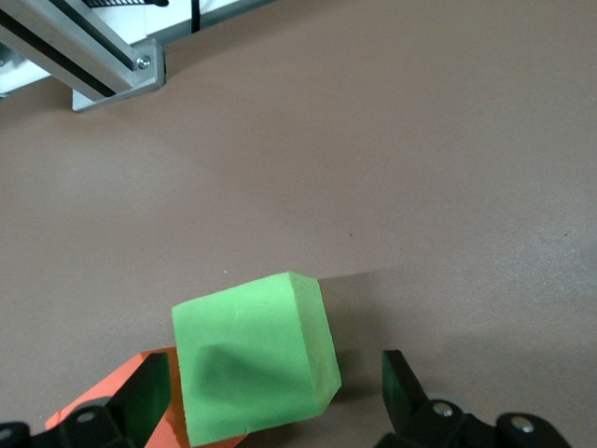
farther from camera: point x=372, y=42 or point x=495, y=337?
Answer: point x=372, y=42
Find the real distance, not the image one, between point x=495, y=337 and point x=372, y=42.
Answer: 18.9 cm
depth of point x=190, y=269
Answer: 23.5 cm
